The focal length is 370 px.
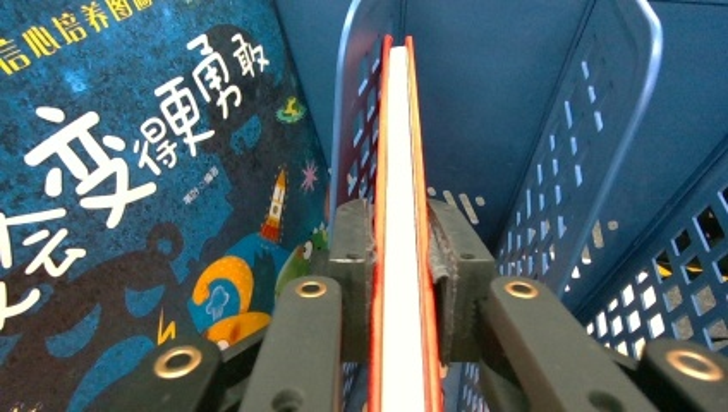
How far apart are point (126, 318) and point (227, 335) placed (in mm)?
60

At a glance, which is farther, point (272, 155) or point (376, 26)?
point (272, 155)

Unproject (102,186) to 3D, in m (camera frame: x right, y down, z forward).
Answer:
(-0.084, -0.006, 0.119)

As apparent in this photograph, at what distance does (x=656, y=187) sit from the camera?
204 mm

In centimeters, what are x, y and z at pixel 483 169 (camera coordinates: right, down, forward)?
(7.3, -2.2, 22.6)

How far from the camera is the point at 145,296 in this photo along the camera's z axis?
139mm

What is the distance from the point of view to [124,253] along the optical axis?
12.9 cm

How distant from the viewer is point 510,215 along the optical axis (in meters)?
0.236

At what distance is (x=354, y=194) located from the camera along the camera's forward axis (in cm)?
15.8

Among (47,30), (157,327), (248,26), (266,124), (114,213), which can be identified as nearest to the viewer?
(47,30)

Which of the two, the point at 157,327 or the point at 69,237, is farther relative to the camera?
the point at 157,327

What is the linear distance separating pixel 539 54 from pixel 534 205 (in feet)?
0.232

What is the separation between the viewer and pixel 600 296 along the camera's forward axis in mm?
269

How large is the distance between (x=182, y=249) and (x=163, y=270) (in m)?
0.011

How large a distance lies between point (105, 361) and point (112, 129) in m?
0.079

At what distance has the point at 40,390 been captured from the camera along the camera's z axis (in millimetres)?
110

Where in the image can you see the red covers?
(399, 129)

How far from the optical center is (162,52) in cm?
13.4
